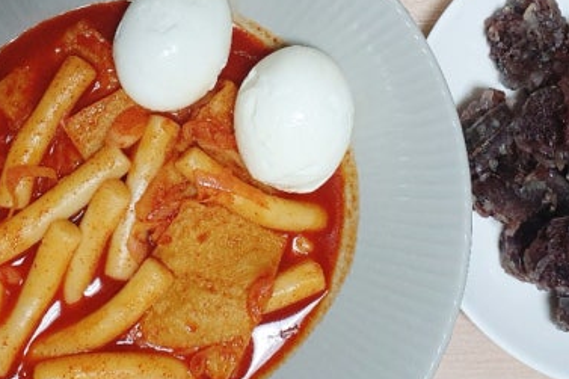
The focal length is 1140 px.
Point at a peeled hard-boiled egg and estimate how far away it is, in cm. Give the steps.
Location: (293, 118)
Endpoints: (287, 191), (301, 46)
Apparent size = √((301 - 287)² + (191 - 46)²) = 146 px
Real size ≈ 5.2 cm
Distance from the camera = focal length · real size / apparent size = 1140 · 5.2 / 146 = 40.6 cm
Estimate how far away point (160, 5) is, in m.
0.403
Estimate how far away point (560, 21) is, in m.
0.432
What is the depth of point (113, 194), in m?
0.410
